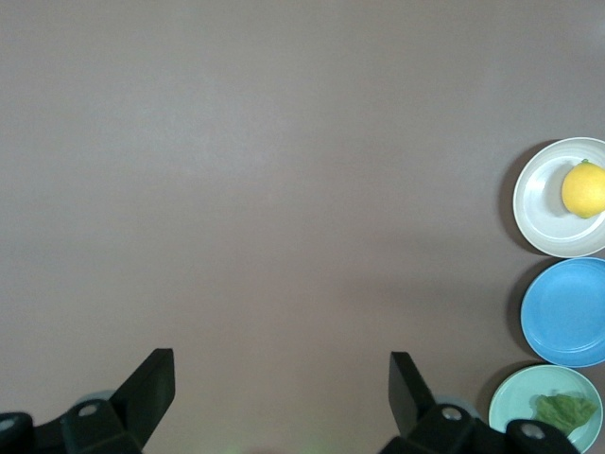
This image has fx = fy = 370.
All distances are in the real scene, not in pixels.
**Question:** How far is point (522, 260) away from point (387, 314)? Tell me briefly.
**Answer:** The distance from point (522, 260) to point (387, 314) is 25.5 cm.

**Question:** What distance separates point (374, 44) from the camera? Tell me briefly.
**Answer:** The camera depth at point (374, 44) is 59.7 cm.

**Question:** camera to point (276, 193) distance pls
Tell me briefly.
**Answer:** The range from the camera to point (276, 193) is 63.6 cm.

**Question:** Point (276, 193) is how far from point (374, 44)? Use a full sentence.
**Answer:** The segment joining point (374, 44) and point (276, 193) has a length of 29.3 cm.

